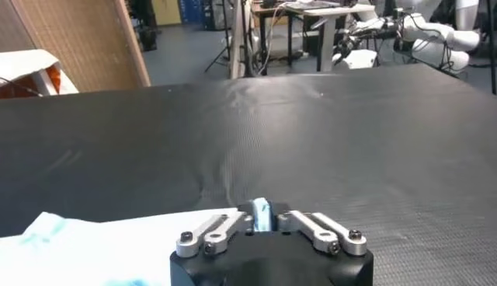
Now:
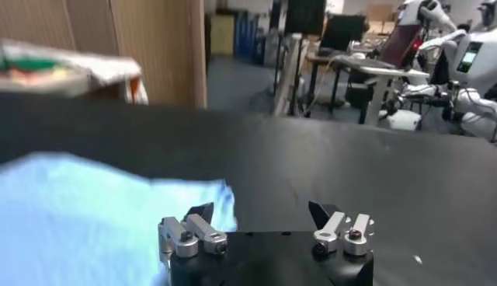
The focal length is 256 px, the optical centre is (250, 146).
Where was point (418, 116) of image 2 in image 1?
[375, 54]
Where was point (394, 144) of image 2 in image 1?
[329, 88]
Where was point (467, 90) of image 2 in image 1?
[411, 16]
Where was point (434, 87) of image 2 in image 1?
[383, 20]
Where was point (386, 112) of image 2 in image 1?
[340, 55]
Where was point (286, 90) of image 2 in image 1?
[238, 51]
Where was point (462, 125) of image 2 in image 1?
[413, 54]
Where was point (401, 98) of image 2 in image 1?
[352, 37]
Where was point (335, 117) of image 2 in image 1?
[293, 70]
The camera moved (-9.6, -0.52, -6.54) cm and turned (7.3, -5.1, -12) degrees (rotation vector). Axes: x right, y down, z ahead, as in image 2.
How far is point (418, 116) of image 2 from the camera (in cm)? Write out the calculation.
Same point in image 1: (375, 54)
Lens distortion: small
With the camera's turn undone = (375, 54) rotated by (-7.3, 5.1, 12) degrees = (414, 116)
Disparity in x = 414 − 418 = -4 px, too small to triangulate
Estimated depth ≈ 254.3 cm
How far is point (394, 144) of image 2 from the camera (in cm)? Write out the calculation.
Same point in image 1: (329, 88)
Lens distortion: small
With the camera's turn undone = (329, 88) rotated by (-7.3, 5.1, 12) degrees = (360, 140)
Disparity in x = 360 − 394 = -34 px
Pixels from centre = 360 − 250 = 110 px
Depth = (focal length × move right − pixels from centre × move ahead) / disparity = (256 × (-9.6) − 110 × (-6.54)) / (-34) = (-2457.6 − (-719.4)) / (-34) = -1738.2 / (-34) = 51.1 cm
